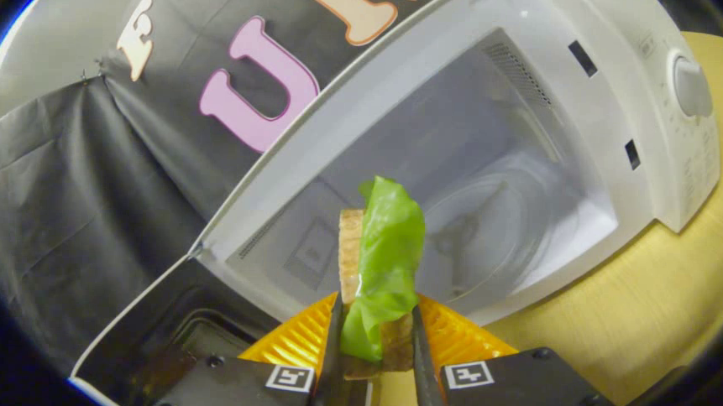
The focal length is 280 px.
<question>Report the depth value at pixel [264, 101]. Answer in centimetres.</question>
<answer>about 52 centimetres</answer>
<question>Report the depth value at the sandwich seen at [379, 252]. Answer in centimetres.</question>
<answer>about 11 centimetres</answer>
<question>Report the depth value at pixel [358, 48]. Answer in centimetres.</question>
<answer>about 42 centimetres</answer>
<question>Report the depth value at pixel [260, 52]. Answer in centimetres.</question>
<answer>about 46 centimetres</answer>
